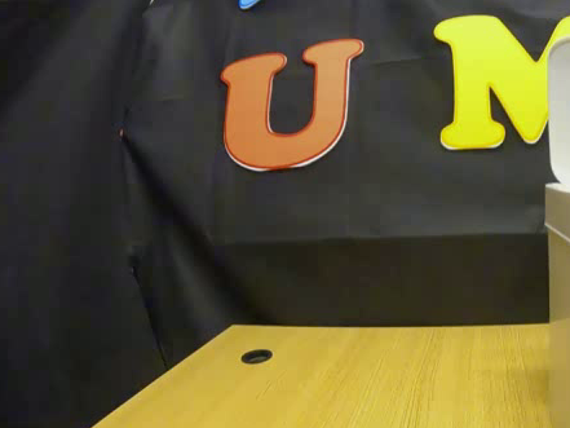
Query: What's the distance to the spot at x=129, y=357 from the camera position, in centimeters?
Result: 81.0 centimeters
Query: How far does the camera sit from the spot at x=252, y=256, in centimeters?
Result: 78.5 centimeters
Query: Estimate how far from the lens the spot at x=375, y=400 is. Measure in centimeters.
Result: 43.2 centimeters
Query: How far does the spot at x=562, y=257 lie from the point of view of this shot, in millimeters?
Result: 265 millimeters
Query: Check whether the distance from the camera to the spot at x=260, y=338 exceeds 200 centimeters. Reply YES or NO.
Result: NO
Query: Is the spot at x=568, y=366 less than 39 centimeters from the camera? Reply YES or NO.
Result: YES
